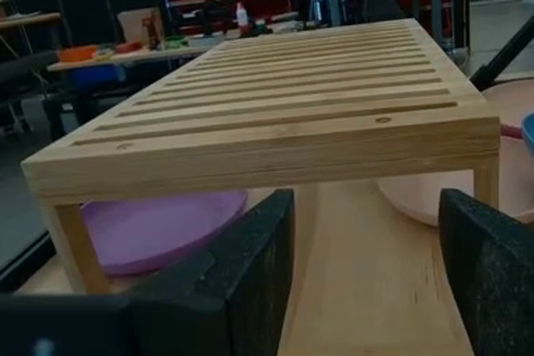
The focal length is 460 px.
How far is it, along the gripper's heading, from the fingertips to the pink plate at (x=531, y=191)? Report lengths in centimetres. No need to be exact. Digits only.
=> 34
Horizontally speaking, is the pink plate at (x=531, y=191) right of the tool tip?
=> Yes.
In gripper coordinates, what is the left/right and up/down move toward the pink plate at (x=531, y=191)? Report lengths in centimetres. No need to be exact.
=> right by 20, then down by 17
